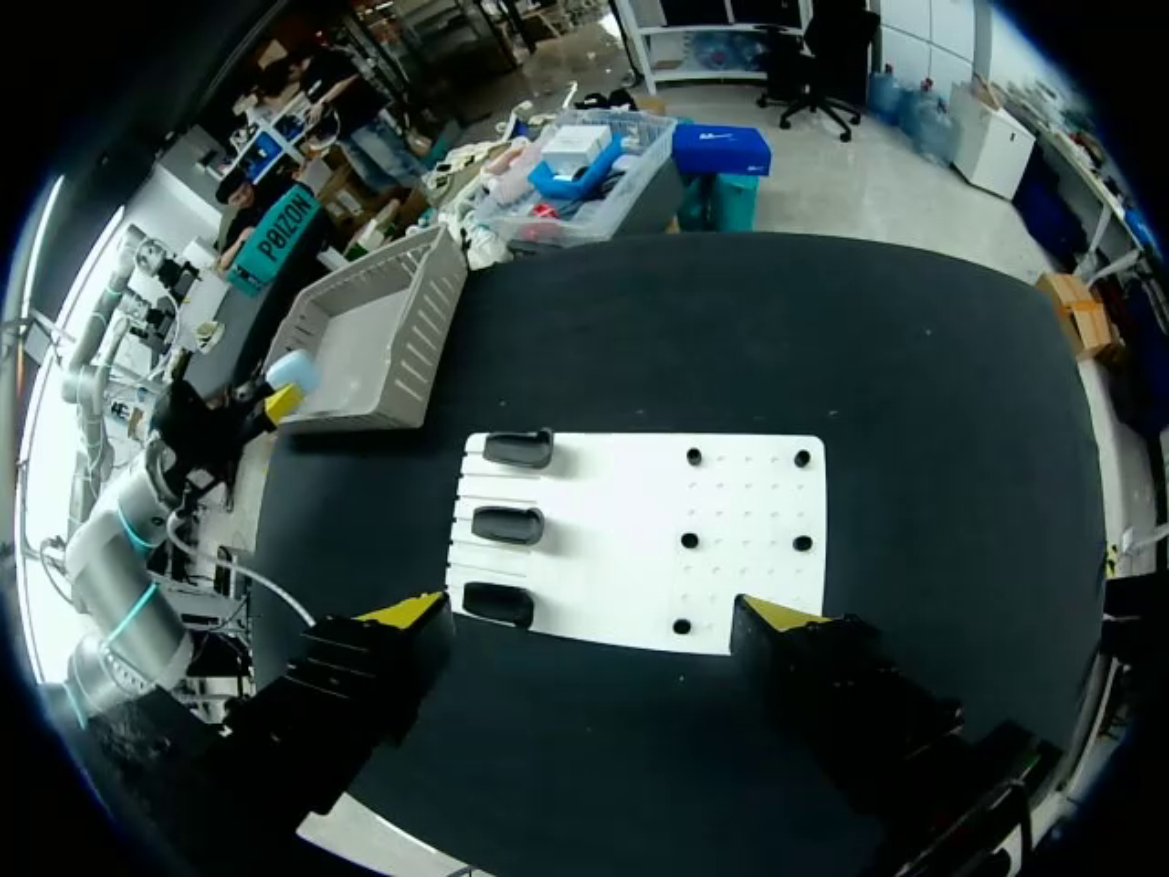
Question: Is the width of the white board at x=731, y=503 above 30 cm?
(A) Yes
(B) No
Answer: (B) No

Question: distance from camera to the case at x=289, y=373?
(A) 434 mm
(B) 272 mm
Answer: (B) 272 mm

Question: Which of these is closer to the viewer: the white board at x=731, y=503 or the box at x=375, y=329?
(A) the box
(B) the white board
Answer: (B) the white board

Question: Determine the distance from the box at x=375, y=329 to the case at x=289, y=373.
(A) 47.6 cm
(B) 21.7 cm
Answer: (B) 21.7 cm

